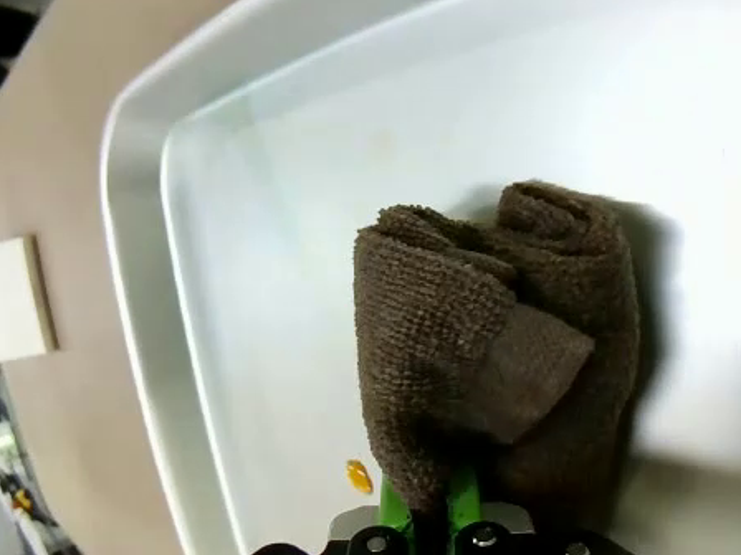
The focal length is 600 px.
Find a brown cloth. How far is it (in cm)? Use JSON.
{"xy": [497, 331], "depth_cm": 11.1}
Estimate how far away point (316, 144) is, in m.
0.186
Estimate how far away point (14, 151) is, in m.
0.480
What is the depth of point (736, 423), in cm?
11.5
